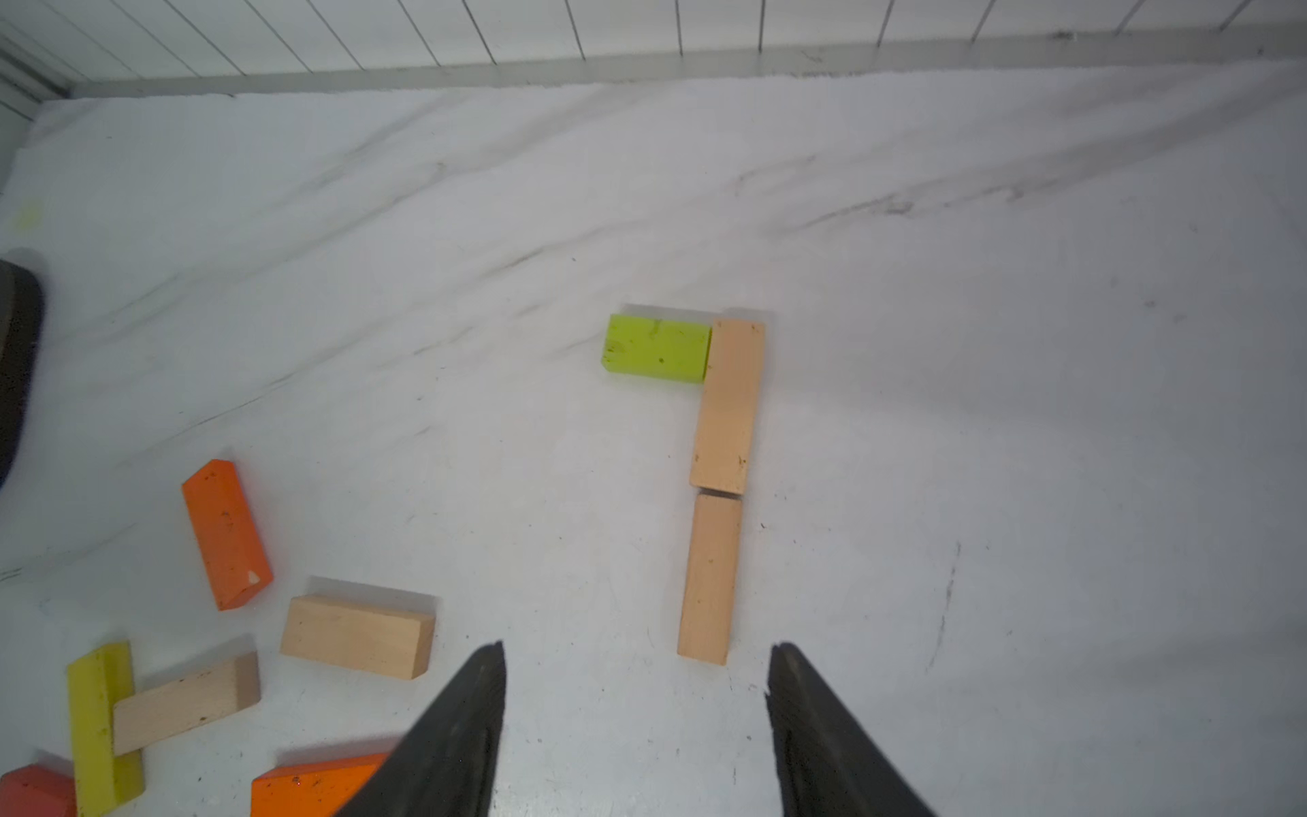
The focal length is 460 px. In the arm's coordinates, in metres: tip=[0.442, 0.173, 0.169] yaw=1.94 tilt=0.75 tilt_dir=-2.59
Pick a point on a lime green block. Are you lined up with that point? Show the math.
Lime green block: pixel (657, 348)
Going straight down, the gripper lands at: (684, 597)
Error right in the picture ≈ -0.013 m
Error up in the picture ≈ 0.123 m
Picture right, in the arm's axes = (cos(yaw), sin(yaw)) = (cos(1.94), sin(1.94)) = (-0.361, 0.933)
Picture up, in the arm's axes = (-sin(yaw), cos(yaw)) = (-0.933, -0.361)
Move = error right × picture right + error up × picture up = -0.013 × (-0.361, 0.933) + 0.123 × (-0.933, -0.361) = (-0.110, -0.057) m
Target = tip + move = (0.442, 0.173) + (-0.110, -0.057) = (0.332, 0.116) m
Length of the move = √((-0.110)² + (-0.057)²) = 0.124 m
Lined up (within 0.02 m)? 0.124 ≥ 0.02, so no
